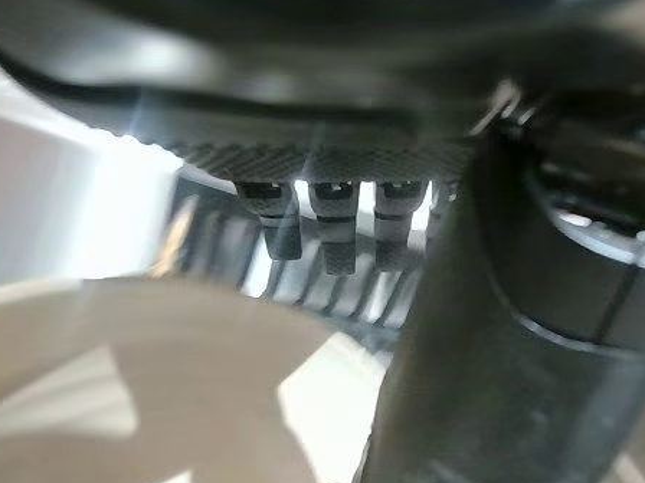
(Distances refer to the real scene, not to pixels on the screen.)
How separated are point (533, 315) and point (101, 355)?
5.64 inches

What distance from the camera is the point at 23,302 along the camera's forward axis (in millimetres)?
153

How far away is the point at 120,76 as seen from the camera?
0.059 metres

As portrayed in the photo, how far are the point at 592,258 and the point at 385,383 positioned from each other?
3.8 cm

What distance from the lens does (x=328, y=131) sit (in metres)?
0.066

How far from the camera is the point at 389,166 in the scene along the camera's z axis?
0.074 meters

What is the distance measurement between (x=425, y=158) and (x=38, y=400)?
14.0cm

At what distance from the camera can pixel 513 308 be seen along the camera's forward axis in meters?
0.048

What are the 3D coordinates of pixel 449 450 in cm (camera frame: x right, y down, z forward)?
(1.7, 2.9, 5.6)

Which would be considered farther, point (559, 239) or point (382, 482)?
point (382, 482)

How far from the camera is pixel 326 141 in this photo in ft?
0.227

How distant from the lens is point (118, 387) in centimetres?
14.7

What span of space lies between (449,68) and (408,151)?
0.78 inches

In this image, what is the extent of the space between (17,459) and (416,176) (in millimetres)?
143

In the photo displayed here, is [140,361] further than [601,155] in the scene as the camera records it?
Yes

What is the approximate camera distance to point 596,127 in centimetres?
4.9

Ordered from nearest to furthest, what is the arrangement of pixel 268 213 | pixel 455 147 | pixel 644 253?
pixel 644 253 < pixel 455 147 < pixel 268 213

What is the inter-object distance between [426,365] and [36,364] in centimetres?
13.8

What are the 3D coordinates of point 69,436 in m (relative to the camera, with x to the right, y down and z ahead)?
(-0.076, 0.060, 0.140)

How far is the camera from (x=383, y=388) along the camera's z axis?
6.8 cm

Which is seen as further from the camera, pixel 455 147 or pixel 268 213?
pixel 268 213

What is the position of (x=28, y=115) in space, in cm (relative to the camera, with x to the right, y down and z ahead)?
(-13.0, -5.4, 22.9)

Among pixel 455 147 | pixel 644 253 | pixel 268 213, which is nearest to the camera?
pixel 644 253
